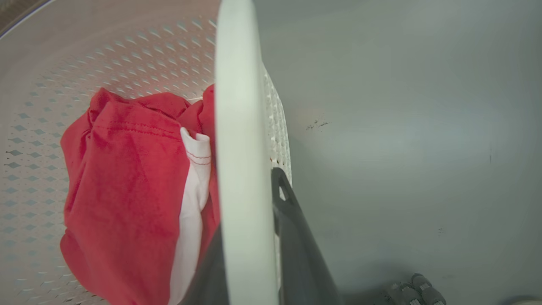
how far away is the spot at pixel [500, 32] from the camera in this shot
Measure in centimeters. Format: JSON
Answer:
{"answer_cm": 23.4}
